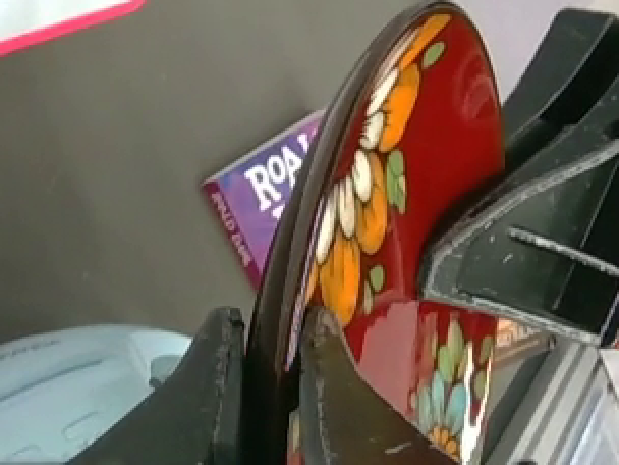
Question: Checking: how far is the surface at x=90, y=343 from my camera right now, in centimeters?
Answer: Estimated at 27.7 centimeters.

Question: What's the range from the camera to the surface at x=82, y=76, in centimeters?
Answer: The camera is 38.6 centimeters from the surface at x=82, y=76.

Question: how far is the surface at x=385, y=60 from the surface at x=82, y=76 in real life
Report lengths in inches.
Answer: Somewhere around 10.8 inches.

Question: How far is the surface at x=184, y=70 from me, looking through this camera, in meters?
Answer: The surface at x=184, y=70 sits about 0.444 meters away.

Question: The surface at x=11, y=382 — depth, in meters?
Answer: Close to 0.250 meters.

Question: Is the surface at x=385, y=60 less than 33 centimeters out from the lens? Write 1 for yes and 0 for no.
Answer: 1

